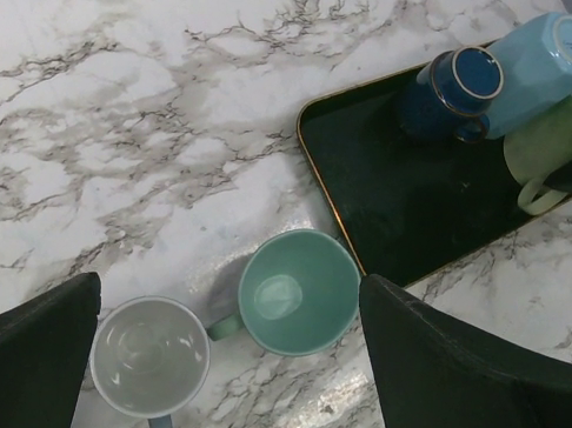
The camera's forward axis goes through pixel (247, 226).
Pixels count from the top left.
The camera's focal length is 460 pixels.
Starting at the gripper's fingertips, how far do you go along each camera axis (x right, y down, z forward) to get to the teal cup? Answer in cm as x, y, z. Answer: [4.8, 3.6, 23.5]
